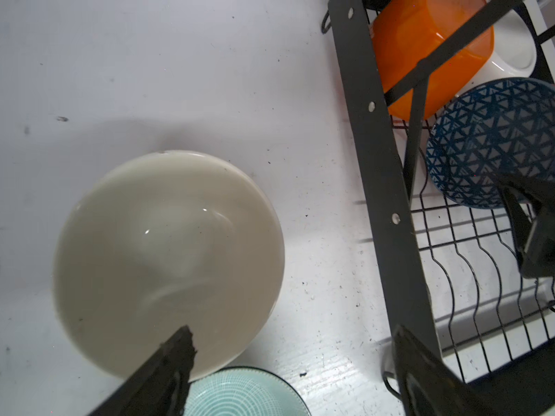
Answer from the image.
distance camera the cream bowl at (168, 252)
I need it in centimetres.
18.3 centimeters.
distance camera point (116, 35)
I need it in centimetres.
22.2 centimeters.
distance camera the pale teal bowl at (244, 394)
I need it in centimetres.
18.2 centimeters.
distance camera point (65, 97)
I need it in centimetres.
20.2 centimeters.
